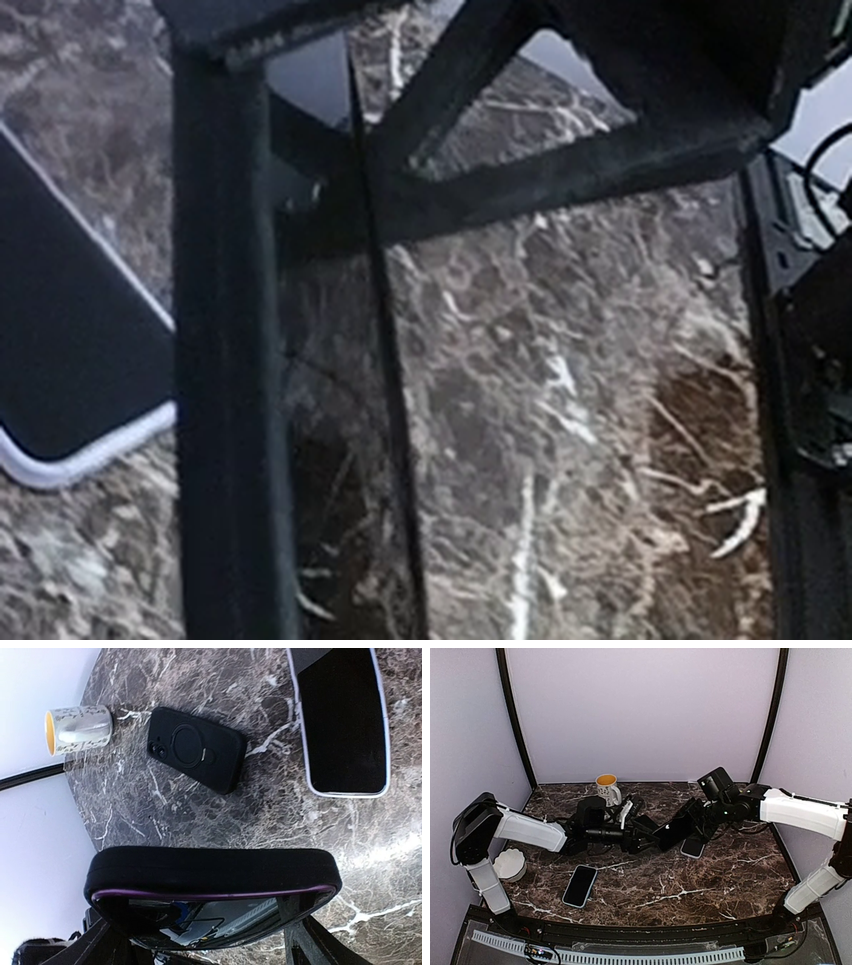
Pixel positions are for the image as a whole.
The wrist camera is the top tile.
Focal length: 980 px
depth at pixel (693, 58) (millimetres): 175
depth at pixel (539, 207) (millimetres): 178
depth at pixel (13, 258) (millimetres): 295
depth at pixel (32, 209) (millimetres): 312
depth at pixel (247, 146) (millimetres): 108
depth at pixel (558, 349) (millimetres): 414
